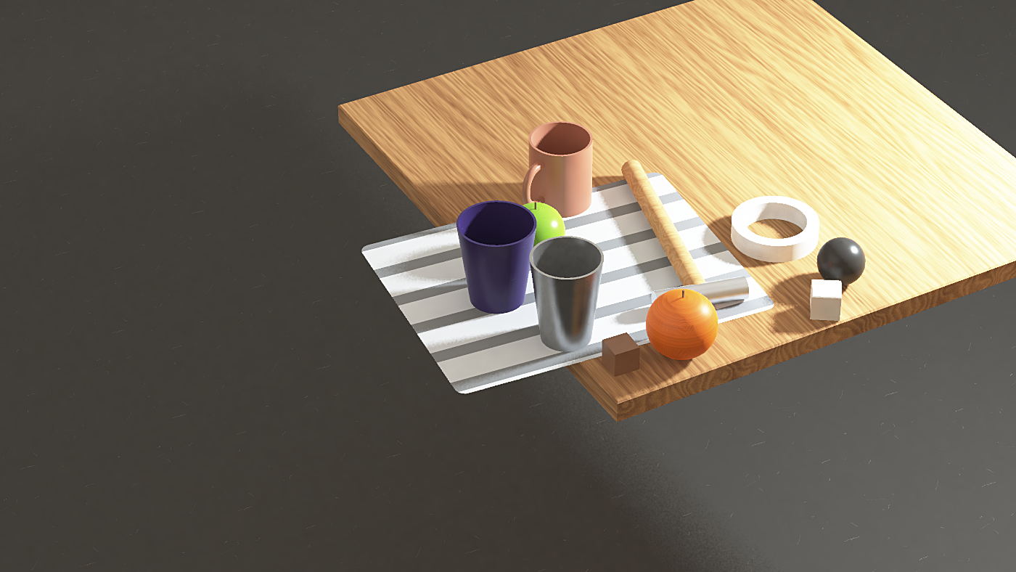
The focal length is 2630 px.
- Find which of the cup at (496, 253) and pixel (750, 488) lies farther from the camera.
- The more distant is pixel (750, 488).
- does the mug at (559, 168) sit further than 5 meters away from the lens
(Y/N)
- N.
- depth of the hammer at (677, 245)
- Maybe 3.09 meters.
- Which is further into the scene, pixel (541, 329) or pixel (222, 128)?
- Pixel (222, 128) is the more distant one.
